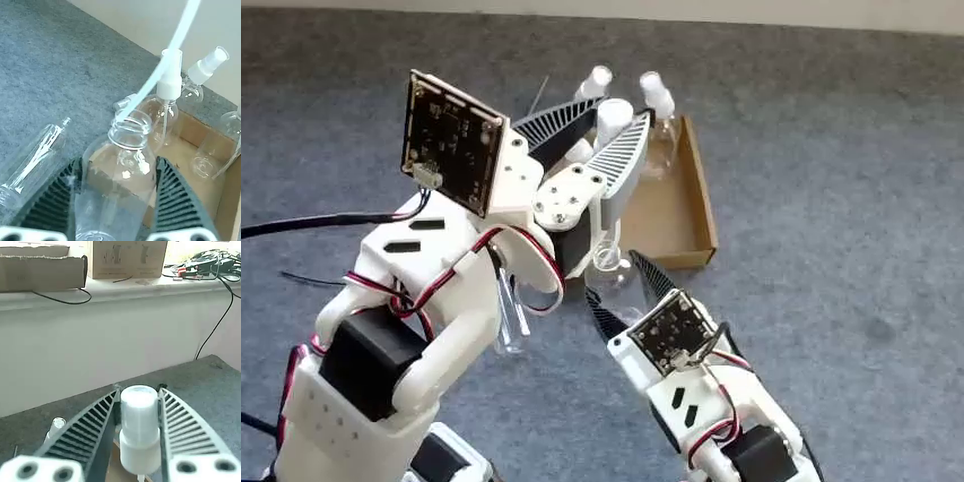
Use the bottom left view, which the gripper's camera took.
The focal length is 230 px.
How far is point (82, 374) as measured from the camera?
0.553 m

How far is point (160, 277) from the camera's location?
563mm

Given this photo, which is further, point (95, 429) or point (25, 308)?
point (25, 308)

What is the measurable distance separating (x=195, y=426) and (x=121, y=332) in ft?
1.543

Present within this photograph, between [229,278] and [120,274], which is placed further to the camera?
[229,278]

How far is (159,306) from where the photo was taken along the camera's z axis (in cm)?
57.3

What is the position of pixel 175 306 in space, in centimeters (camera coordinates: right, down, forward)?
(14.8, -14.8, 60.1)

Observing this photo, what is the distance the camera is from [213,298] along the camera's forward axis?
0.662m

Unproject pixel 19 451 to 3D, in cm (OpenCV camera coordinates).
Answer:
(-18.5, 16.6, 42.6)

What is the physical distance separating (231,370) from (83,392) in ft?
1.523

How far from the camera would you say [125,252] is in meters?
0.492

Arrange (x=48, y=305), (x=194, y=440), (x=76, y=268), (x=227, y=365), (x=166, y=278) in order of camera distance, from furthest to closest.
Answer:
(x=227, y=365) → (x=166, y=278) → (x=48, y=305) → (x=76, y=268) → (x=194, y=440)

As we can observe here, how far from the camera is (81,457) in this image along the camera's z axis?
8.5 cm

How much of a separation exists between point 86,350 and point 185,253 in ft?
1.580

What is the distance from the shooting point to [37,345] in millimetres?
462

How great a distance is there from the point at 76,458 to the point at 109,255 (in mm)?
473

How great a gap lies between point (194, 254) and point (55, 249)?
0.484 meters

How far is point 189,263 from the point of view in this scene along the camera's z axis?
2.076ft

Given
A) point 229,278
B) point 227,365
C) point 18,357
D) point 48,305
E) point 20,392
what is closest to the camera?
point 48,305

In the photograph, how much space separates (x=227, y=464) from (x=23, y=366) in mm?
458

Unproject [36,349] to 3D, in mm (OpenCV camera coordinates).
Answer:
(-170, -24, 466)

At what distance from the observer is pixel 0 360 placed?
44.0 cm

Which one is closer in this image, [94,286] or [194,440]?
[194,440]
